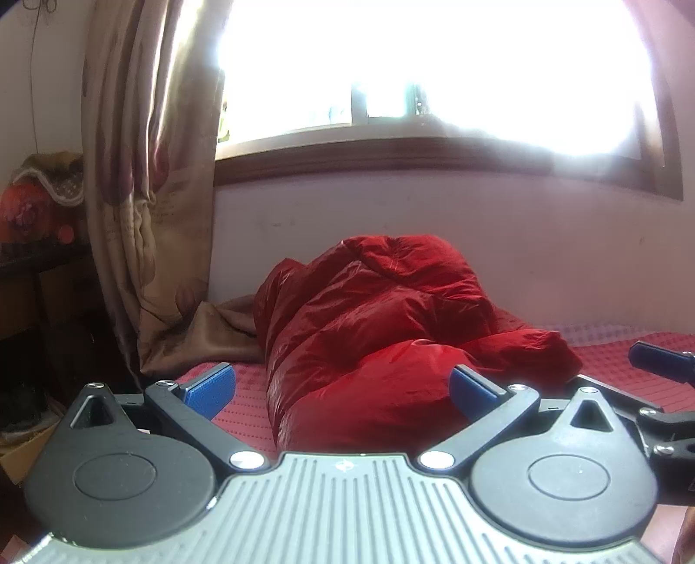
Q1. Find which of the surface at x=445, y=464 and the white wall seen at x=435, y=226 lies farther from the camera. Use a full sentence.
A1. Out of the surface at x=445, y=464 and the white wall seen at x=435, y=226, the one further from the camera is the white wall seen at x=435, y=226.

Q2. Where along the depth axis is the beige flowered curtain seen at x=148, y=195, counting from the camera? Use a full sentence.
A2. From where the picture was taken, the beige flowered curtain seen at x=148, y=195 is about 0.699 metres away.

Q3. distance camera the surface at x=550, y=176
Use a full sentence.
A3. From where the picture was taken, the surface at x=550, y=176 is about 0.545 metres away.

Q4. What's the depth to the surface at x=125, y=167? Use a full sentence.
A4. The camera's distance to the surface at x=125, y=167 comes out to 0.636 metres.

Q5. What's farther from the viewpoint: the surface at x=600, y=328 or the surface at x=518, y=446? Use a full sentence.
A5. Looking at the surface at x=600, y=328 and the surface at x=518, y=446, the one further back is the surface at x=600, y=328.

Q6. What's the distance to the surface at x=415, y=183 from the camera position? Use a full sentence.
A6. The camera's distance to the surface at x=415, y=183 comes out to 0.630 metres.

Q7. If I'm looking through this camera, how far away is the surface at x=572, y=194? Use a full sentence.
A7. The distance between the lens and the surface at x=572, y=194 is 0.538 metres.

Q8. Estimate how far the white wall seen at x=435, y=226 lies from the beige flowered curtain seen at x=148, y=195 in the physical scene. Use a full sentence.
A8. The beige flowered curtain seen at x=148, y=195 and the white wall seen at x=435, y=226 sit about 0.682 metres from each other.

